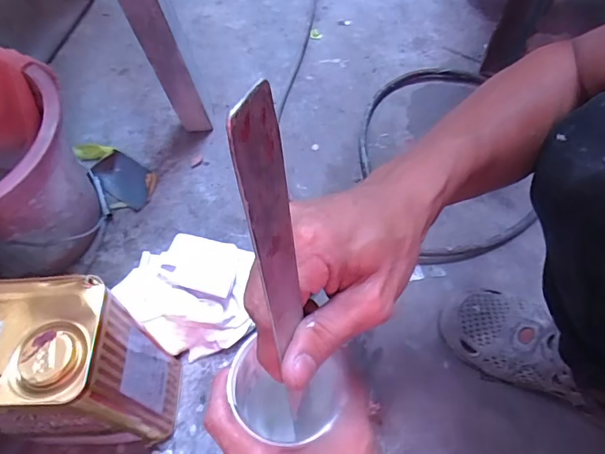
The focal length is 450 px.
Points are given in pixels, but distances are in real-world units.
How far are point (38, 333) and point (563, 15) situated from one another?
1.072 m

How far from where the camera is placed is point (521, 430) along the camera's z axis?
55.0 centimetres

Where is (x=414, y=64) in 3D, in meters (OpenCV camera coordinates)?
(0.224, -0.325, 0.907)

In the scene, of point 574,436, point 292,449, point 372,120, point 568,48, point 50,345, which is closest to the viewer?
point 292,449

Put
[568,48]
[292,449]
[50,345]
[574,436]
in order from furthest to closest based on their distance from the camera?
[574,436] → [50,345] → [568,48] → [292,449]

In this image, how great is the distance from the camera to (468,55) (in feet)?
3.032

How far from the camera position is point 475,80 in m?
0.876

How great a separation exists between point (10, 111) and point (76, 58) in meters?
0.347

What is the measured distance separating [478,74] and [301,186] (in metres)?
0.430

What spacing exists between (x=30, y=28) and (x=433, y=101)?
0.804 metres

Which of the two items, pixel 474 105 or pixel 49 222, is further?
pixel 49 222

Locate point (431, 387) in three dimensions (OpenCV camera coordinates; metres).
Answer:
(0.165, 0.205, 0.582)

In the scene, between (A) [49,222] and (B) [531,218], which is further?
(B) [531,218]

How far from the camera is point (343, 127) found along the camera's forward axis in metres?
0.812

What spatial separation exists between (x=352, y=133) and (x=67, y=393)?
0.600 meters

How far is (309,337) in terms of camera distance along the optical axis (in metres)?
0.220

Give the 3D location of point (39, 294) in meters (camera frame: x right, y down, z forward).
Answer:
(-0.225, 0.058, 0.389)

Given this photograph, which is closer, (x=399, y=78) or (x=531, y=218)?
(x=531, y=218)

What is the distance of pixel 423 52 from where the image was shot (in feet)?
3.052

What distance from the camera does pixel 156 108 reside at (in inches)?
34.29

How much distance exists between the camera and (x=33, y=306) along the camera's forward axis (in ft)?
1.262

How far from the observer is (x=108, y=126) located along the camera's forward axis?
0.854 meters

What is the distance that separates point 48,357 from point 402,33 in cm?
90.0
